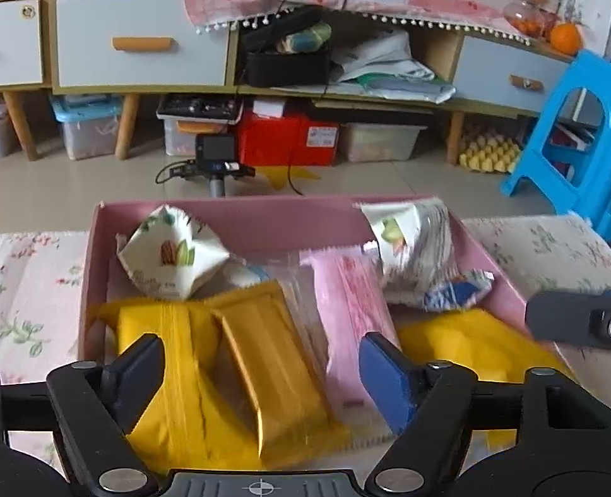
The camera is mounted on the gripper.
Tell me the distance between the camera and point <182, 445>. No need to be exact.
Answer:
17 centimetres
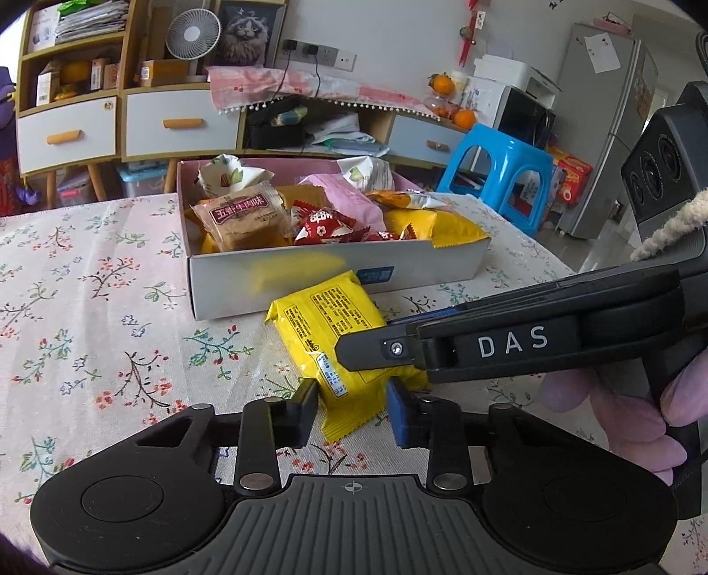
Tell me the distance between the camera and point <506, 108>. No need to be exact.
Answer:
116 centimetres
